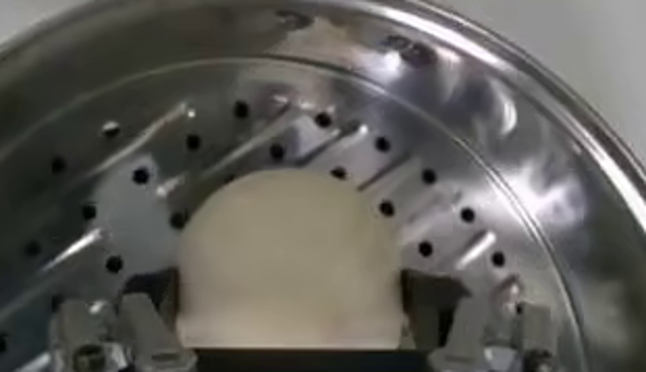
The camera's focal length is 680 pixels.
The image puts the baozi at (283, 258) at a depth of 22cm.
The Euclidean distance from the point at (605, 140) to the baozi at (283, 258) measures 11cm.
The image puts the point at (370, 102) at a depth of 28cm.
